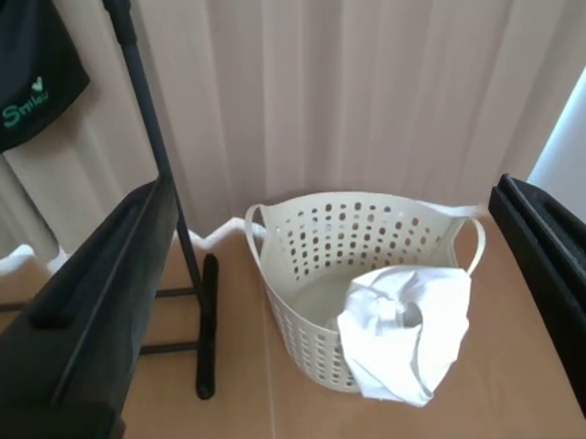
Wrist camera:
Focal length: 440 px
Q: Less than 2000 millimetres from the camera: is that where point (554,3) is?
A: yep
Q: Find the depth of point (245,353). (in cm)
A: 109.6
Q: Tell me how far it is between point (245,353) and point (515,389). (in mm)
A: 652
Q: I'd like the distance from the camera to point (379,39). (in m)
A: 0.941
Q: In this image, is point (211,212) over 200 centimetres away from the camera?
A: nope
